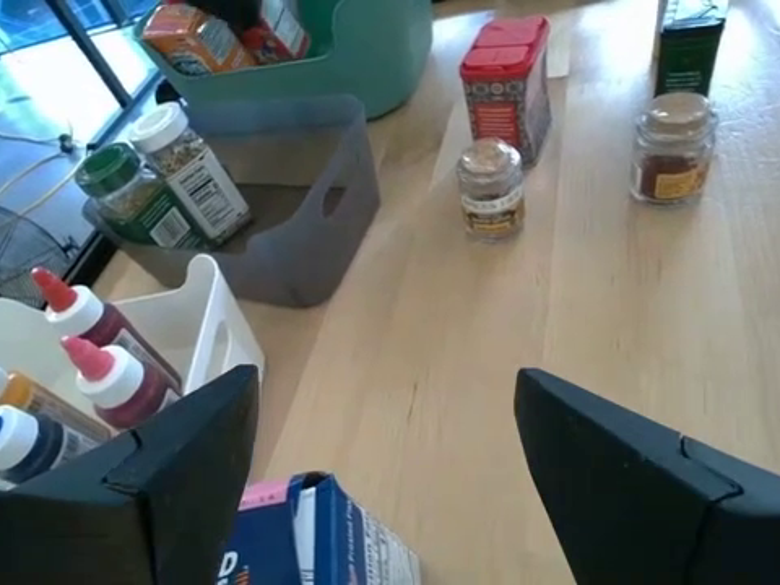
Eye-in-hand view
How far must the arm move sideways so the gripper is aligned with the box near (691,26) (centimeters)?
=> right 19.0 centimeters
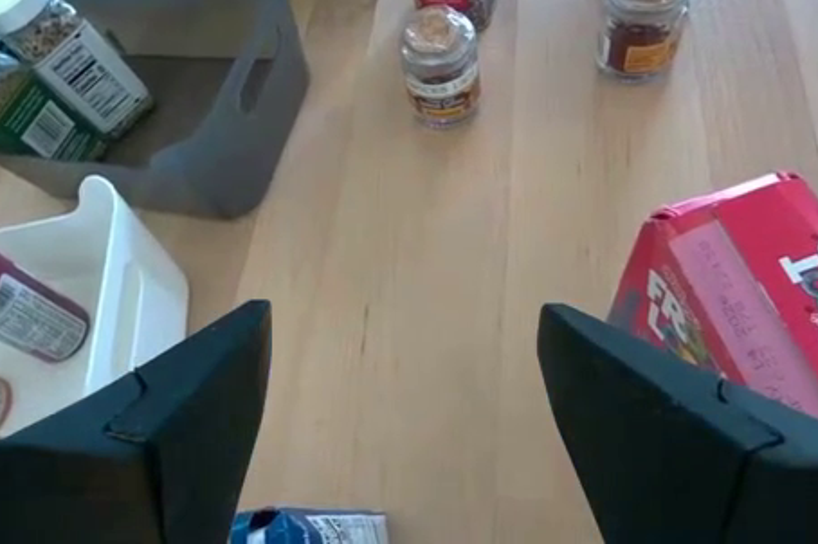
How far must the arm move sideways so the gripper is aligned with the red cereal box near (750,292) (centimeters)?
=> right 8.2 centimeters
